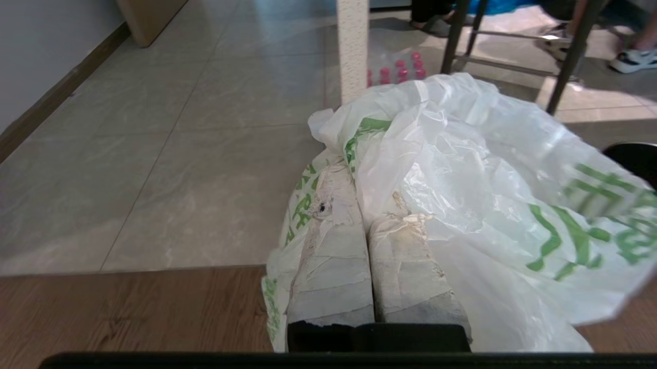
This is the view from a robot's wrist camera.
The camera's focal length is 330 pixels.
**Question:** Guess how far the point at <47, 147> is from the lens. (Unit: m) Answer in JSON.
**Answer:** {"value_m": 1.275}

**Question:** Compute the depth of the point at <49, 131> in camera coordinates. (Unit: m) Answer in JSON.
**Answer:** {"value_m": 1.347}

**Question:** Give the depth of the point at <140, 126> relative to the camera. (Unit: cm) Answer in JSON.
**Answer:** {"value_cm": 133.8}

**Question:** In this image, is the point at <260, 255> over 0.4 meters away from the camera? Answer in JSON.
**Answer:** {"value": true}

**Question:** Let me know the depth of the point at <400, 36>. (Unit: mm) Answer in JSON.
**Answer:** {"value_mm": 1788}

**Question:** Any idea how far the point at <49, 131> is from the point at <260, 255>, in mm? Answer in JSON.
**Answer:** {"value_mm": 1148}

